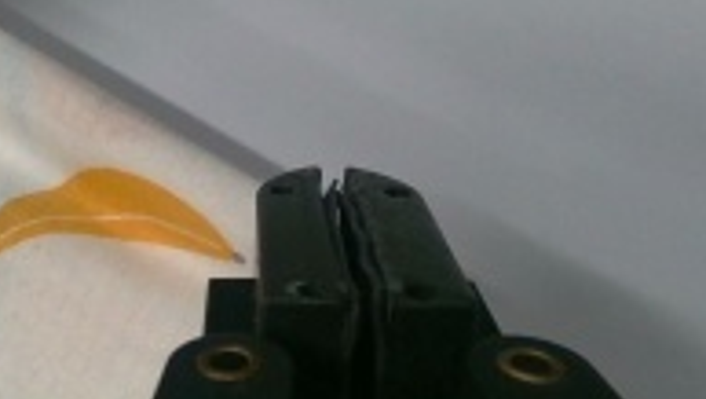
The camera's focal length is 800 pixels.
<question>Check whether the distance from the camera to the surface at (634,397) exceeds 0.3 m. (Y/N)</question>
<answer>N.</answer>
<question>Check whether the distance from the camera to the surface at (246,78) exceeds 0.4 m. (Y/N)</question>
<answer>N.</answer>
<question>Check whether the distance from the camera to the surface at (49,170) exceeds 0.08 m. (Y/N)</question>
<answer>Y.</answer>
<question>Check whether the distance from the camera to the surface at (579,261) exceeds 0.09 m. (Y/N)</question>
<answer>Y.</answer>
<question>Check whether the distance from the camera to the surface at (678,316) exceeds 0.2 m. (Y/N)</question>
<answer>N.</answer>
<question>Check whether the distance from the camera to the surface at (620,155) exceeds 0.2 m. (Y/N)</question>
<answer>N.</answer>
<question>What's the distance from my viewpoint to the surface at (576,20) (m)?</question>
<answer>0.157</answer>
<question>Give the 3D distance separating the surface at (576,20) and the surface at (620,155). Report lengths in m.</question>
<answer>0.031</answer>
